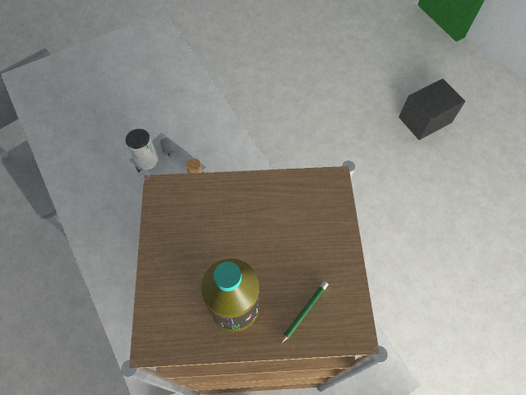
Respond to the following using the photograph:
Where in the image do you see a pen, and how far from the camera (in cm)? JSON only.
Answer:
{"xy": [304, 311], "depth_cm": 61.0}

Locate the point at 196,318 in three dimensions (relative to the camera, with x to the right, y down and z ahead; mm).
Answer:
(-93, 169, 613)

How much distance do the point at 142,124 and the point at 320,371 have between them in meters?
1.07

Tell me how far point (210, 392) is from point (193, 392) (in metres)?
0.12

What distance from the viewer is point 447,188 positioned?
2.47 m

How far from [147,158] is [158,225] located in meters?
0.61

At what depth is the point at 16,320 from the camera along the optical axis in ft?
7.00

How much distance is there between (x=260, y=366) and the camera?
2.428ft

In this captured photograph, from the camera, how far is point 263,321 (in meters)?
0.61

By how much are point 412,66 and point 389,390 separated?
7.444 feet

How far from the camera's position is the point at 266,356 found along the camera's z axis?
1.939 feet

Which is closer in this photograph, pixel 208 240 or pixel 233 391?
pixel 208 240

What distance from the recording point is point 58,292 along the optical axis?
2.20 metres

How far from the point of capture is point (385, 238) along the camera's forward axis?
2332mm

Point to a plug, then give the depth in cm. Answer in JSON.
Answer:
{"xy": [166, 146], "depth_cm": 129.8}

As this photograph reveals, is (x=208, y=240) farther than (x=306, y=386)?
No

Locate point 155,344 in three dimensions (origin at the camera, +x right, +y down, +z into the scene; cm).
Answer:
(-14.6, 19.9, 59.8)

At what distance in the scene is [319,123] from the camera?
2666 mm
